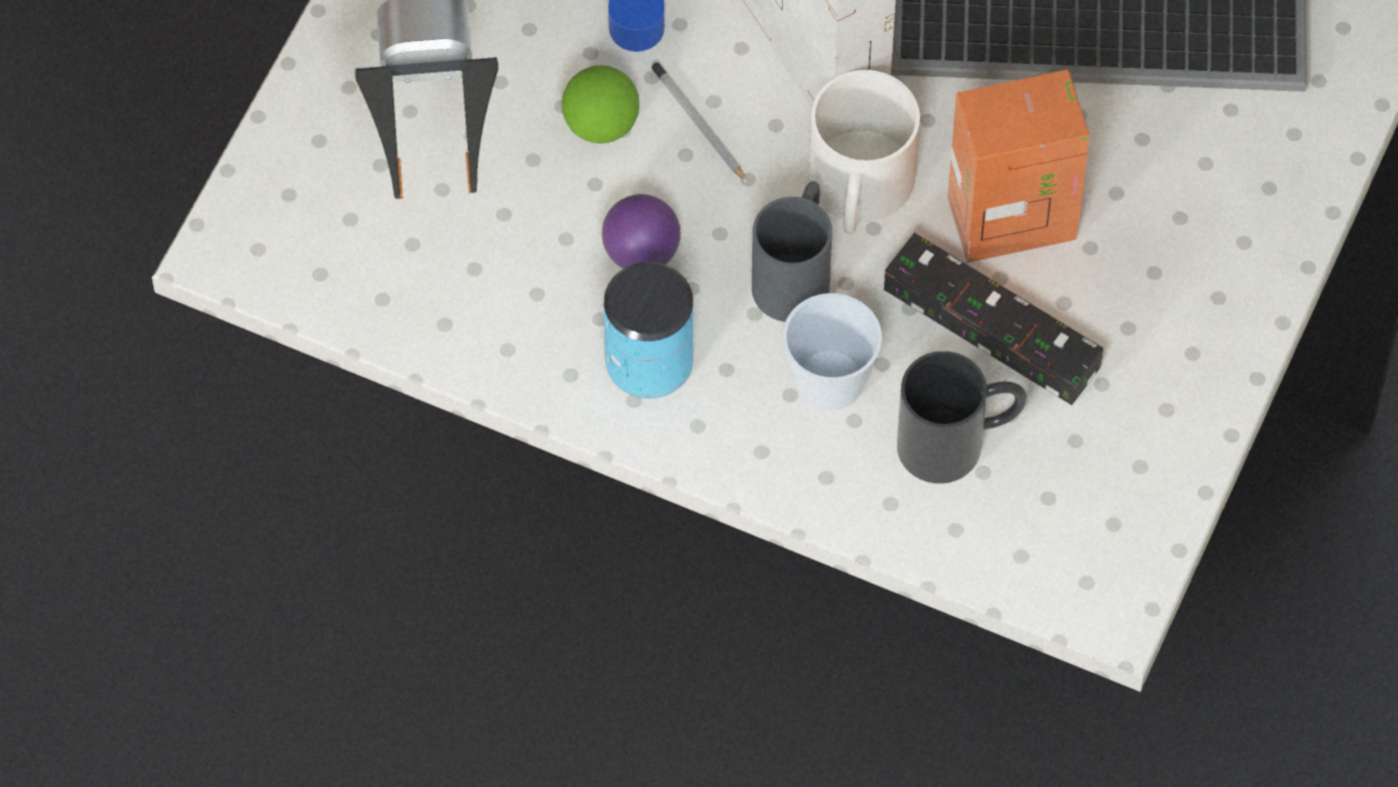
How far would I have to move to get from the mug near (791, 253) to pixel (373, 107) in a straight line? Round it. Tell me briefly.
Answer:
0.4 m or so.
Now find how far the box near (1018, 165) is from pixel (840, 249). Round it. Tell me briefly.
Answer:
They're about 0.2 m apart.
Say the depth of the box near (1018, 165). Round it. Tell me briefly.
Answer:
4.4 m, roughly.
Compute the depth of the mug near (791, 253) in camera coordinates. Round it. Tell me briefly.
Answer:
About 4.6 m.
